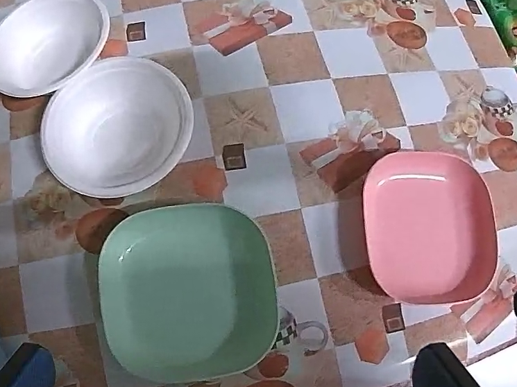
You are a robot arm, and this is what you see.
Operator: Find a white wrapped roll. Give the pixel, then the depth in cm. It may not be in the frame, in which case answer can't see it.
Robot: can't see it
Operator: Does the photo show a green plate? Yes or no?
Robot: Yes
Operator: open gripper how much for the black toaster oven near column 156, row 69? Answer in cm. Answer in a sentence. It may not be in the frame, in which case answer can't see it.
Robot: can't see it
